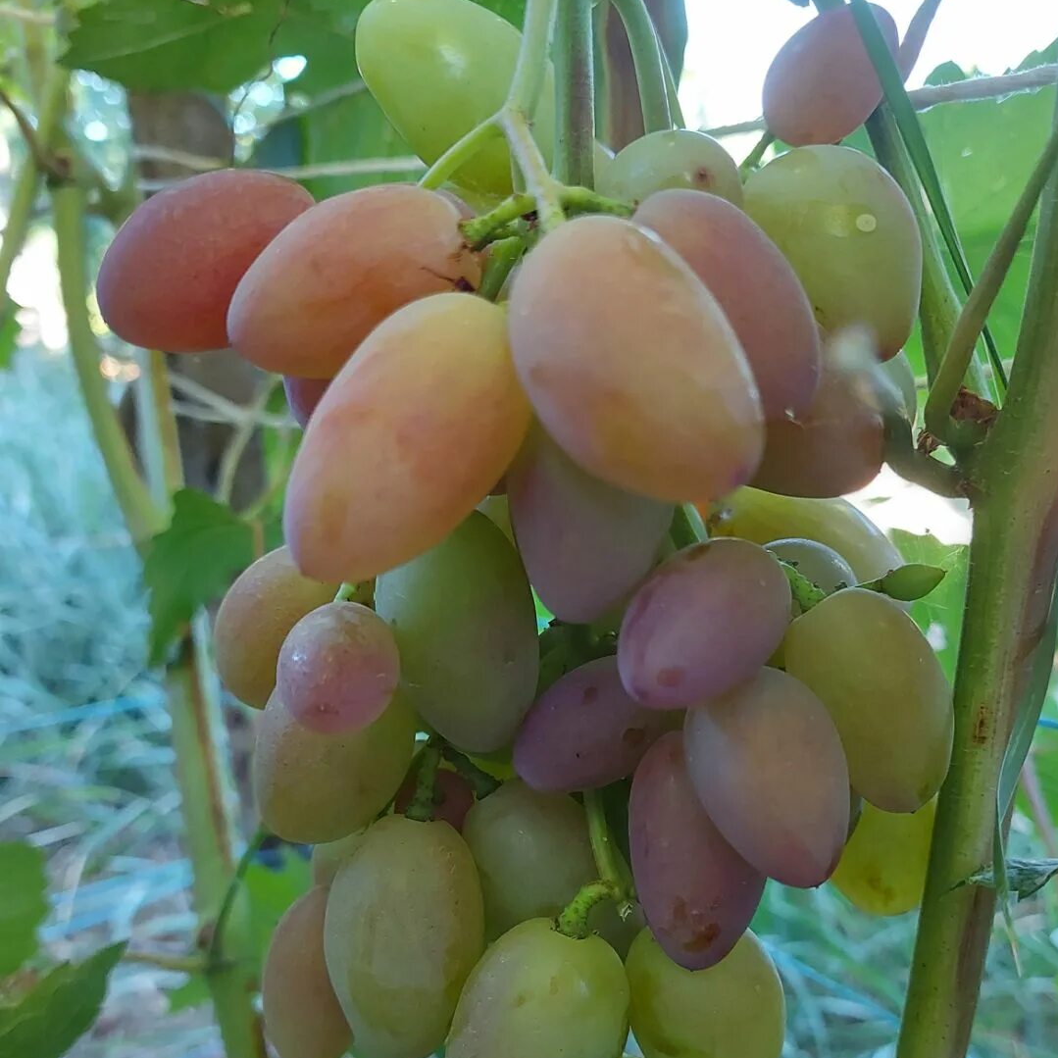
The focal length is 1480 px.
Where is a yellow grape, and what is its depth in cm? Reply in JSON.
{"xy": [632, 363], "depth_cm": 14.7}
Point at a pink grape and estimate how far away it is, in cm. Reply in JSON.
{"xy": [686, 865], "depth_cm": 18.6}
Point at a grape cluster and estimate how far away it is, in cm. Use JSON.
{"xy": [582, 695], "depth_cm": 19.6}
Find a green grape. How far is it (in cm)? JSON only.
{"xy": [532, 1049], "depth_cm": 19.1}
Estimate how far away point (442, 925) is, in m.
0.202
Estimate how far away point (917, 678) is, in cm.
19.3
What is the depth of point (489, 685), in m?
0.196
